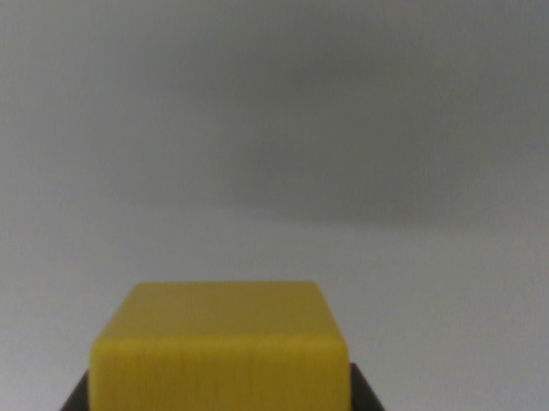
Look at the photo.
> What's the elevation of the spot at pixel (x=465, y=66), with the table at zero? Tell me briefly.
Its height is 0.0 inches.
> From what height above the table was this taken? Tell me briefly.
It's 9.6 inches up.
